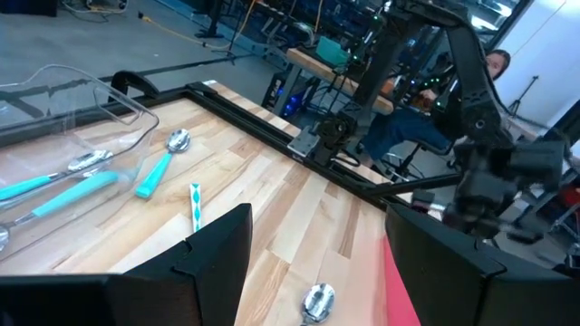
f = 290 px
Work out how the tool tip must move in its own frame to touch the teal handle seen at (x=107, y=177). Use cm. left: 26.1 / down: 9.2 / forward: 26.6
